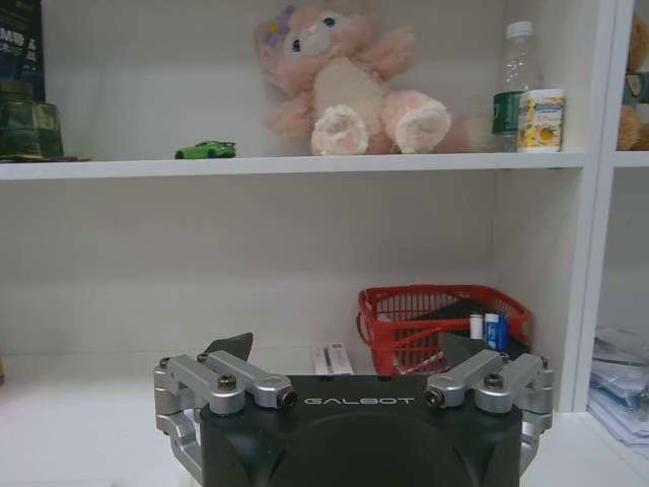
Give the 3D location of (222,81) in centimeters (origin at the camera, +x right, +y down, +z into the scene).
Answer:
(-17.4, -28.2, 66.9)

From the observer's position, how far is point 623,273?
29.67 inches

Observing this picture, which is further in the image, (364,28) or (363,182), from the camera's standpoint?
(363,182)

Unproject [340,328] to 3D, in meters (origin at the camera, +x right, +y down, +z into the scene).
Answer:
(0.027, 0.150, 0.757)

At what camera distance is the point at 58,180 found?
0.69 m

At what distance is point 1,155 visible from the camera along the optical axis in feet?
1.86

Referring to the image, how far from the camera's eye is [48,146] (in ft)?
1.86

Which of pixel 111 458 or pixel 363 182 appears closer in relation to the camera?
pixel 111 458

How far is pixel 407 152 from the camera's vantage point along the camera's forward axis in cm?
52.0

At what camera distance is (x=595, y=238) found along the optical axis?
493 millimetres

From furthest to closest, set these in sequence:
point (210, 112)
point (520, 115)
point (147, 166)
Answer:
point (210, 112), point (520, 115), point (147, 166)

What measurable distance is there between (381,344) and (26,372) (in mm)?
609

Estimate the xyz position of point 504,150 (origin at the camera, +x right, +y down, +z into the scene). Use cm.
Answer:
(25.8, -14.3, 57.4)

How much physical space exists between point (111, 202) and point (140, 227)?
66 millimetres

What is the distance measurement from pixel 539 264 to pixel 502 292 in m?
0.13

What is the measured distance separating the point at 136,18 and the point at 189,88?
0.14 metres

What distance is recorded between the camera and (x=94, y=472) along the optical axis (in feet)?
1.48

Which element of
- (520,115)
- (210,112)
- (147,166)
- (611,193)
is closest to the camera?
(147,166)

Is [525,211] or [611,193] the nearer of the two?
[525,211]

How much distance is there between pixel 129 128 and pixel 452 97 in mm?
558

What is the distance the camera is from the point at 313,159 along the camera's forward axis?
0.46 metres

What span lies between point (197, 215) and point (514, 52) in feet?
1.84

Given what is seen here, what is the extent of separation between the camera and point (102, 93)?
2.189 ft
